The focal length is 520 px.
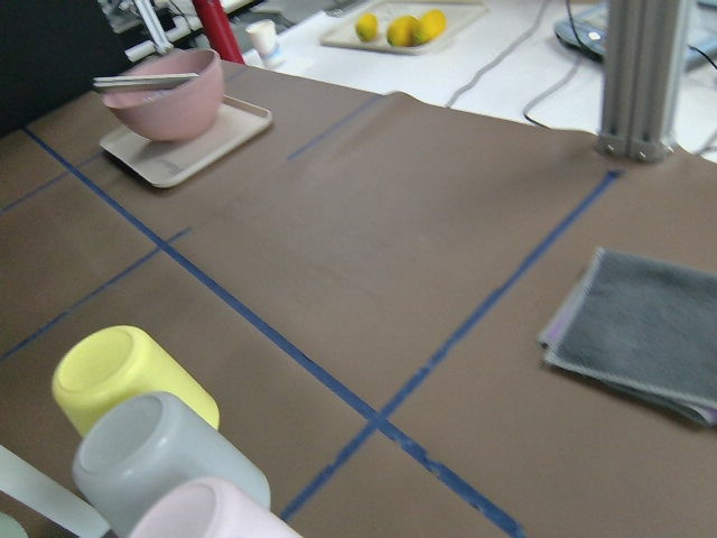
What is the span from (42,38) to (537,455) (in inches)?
53.16

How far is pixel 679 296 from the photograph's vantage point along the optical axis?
38.6cm

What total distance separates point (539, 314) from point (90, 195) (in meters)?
0.71

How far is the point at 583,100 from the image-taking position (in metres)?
0.83

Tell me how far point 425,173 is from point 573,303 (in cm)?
26.3

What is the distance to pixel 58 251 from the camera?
2.354 ft

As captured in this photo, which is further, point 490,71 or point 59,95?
point 59,95

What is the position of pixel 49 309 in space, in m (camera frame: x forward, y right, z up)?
(0.620, -0.371, -0.051)

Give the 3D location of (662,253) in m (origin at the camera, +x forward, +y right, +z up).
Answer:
(0.435, 0.255, 0.011)

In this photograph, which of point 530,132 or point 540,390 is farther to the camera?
point 530,132

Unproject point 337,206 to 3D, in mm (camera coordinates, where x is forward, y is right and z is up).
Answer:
(616, -26, 72)

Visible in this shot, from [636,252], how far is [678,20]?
0.19m

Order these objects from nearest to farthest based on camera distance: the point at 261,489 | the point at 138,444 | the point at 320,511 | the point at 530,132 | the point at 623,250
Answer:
the point at 138,444, the point at 261,489, the point at 320,511, the point at 623,250, the point at 530,132

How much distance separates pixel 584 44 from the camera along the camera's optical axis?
0.92 meters

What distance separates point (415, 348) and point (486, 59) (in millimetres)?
794

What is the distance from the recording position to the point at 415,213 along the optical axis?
1.857ft

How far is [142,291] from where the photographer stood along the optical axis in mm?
596

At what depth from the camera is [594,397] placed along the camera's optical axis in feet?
1.19

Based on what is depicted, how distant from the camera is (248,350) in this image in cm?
48.5

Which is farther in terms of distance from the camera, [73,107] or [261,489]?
[73,107]

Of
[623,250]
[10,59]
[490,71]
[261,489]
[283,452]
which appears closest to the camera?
[261,489]

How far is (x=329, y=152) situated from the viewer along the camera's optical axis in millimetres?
713

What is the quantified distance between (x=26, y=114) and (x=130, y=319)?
922 millimetres
